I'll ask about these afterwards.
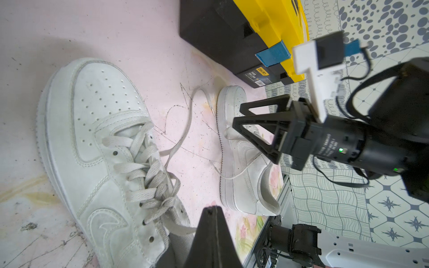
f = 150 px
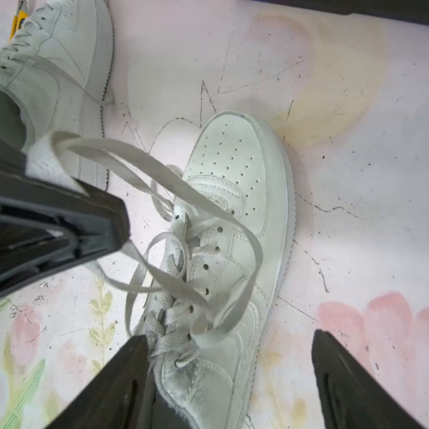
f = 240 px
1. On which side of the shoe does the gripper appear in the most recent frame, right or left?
right
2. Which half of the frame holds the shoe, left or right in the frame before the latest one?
left
